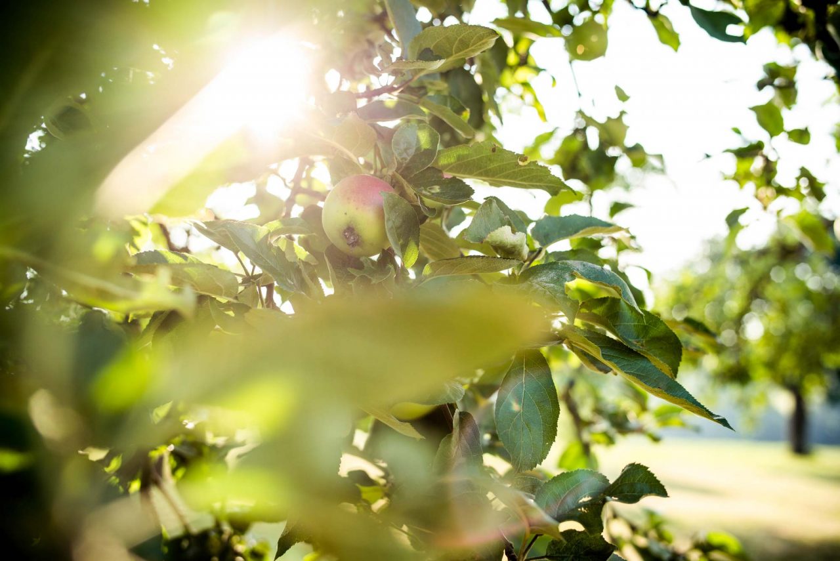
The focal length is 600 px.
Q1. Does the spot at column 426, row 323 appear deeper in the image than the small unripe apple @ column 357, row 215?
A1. no

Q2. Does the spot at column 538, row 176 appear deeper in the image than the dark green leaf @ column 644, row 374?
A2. yes

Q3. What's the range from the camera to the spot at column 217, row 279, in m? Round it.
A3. approx. 0.32 m

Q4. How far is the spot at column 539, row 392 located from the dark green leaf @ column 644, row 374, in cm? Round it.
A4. approx. 6 cm

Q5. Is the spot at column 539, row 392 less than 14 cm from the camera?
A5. no

